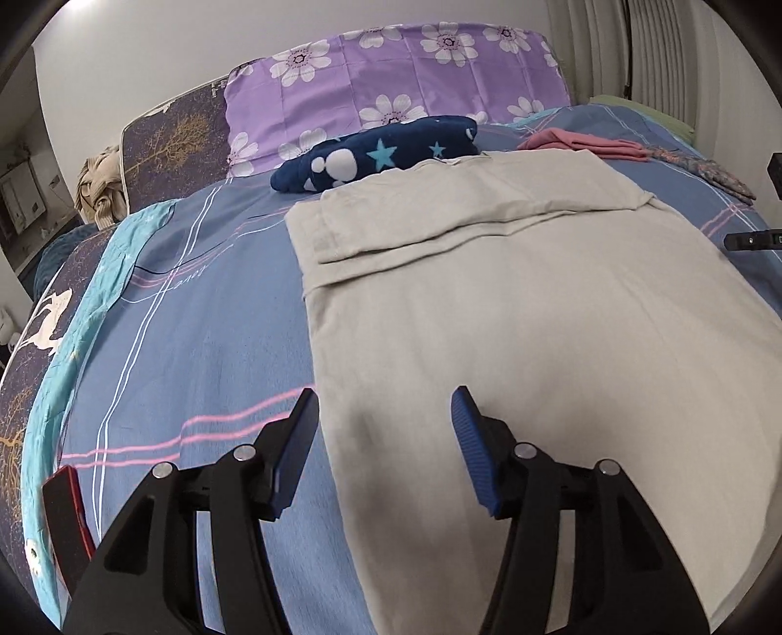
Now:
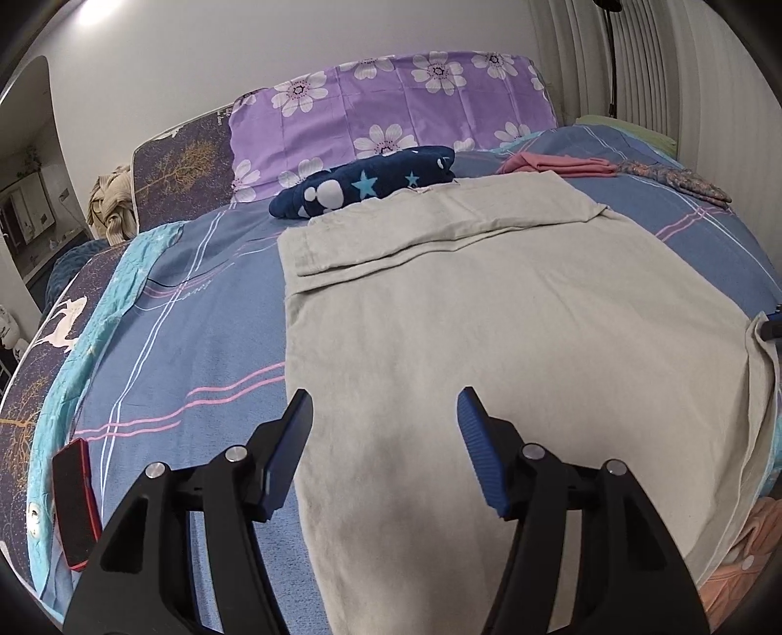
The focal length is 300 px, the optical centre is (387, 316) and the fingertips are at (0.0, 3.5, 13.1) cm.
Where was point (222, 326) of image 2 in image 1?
[224, 328]
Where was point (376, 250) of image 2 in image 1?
[415, 231]
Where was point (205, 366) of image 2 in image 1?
[205, 383]
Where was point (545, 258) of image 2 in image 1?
[604, 250]
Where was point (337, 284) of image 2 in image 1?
[372, 274]
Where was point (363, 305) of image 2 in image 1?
[413, 305]
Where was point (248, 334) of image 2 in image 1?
[258, 341]
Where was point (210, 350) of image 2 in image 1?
[210, 362]
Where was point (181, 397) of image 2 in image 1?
[176, 422]
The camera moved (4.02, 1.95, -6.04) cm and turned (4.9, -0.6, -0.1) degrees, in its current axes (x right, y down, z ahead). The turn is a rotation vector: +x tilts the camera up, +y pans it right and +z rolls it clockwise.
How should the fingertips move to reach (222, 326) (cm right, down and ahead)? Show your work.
Match in image 1: (224, 328)
Lens distortion: noticeable, but triangulation still works here
Corrected for the turn = (224, 328) rotated by (-4.9, 0.6, 0.1) degrees = (227, 353)
Disparity in y = 353 - 326 = 27 px
Pixels from centre = 353 - 316 = 37 px
Depth = (focal length × move down - pixels from centre × move ahead) / disparity = (300 × 1.95 - 37 × (-6.04)) / 27 = (585 - (-223.48)) / 27 = 808.48 / 27 = 29.9 cm
Right of the camera ≈ -18.4 cm
Down from the camera ≈ 1.1 cm
From the fingertips = (right, down, depth) - fingertips = (-18.4, 1.1, 29.9) - (0.0, 3.5, 13.1) = (-18.4, -2.4, 16.8) cm
Would closing now pinch that exact spot? no
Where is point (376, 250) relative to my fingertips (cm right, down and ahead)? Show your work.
Match in image 1: (415, 231)
Lens distortion: small
Corrected for the turn = (415, 231) rotated by (-4.9, 0.6, 0.1) degrees = (418, 258)
Disparity in x = 418 - 376 = 42 px
Pixels from centre = 418 - 387 = 31 px
Depth = (focal length × move right - pixels from centre × move ahead) / disparity = (300 × 4.02 - 31 × (-6.04)) / 42 = (1206 - (-187.24)) / 42 = 1393.24 / 42 = 33.2 cm
Right of the camera ≈ -1.3 cm
Down from the camera ≈ -7.5 cm
From the fingertips = (right, down, depth) - fingertips = (-1.3, -7.5, 33.2) - (0.0, 3.5, 13.1) = (-1.3, -11.0, 20.1) cm
Would closing now pinch that exact spot? no
